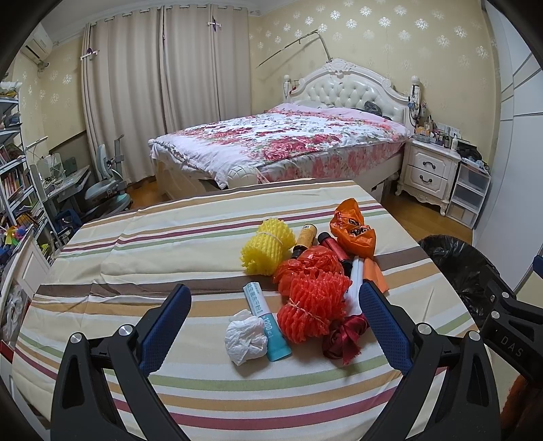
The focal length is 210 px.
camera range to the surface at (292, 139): 85 cm
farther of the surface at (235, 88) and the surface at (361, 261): the surface at (235, 88)
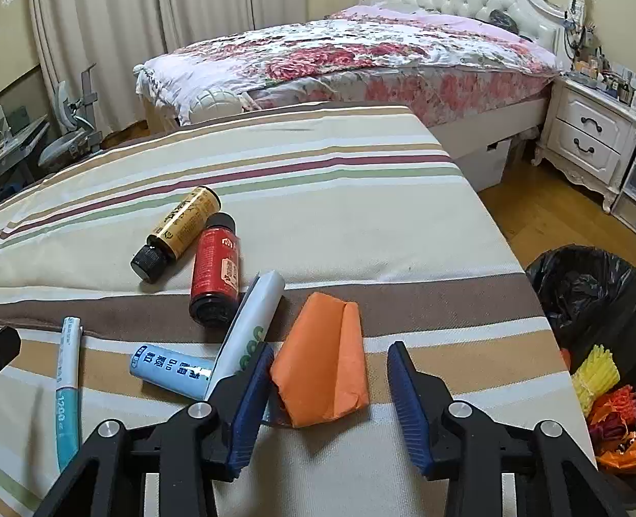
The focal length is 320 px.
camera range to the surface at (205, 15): 196 cm
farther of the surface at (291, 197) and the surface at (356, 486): the surface at (291, 197)
